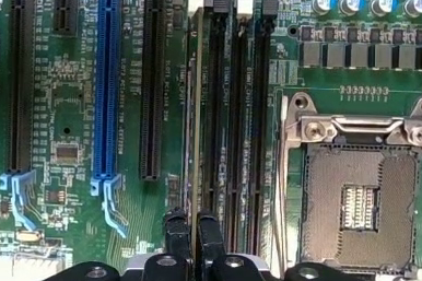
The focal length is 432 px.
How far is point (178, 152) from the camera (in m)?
0.199
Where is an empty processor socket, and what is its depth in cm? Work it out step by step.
Location: (365, 201)
Opposite edges: (357, 269), (362, 147)
Apparent span = √((362 - 357)² + (269 - 147)²) = 122 px
Real span ≈ 5.6 cm
Depth = focal length × real span / apparent span = 432 × 5.6 / 122 = 19.8 cm
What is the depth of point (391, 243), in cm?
19.3
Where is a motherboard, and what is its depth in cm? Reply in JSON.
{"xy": [69, 113], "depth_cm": 20.2}
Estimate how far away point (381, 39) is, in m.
0.193
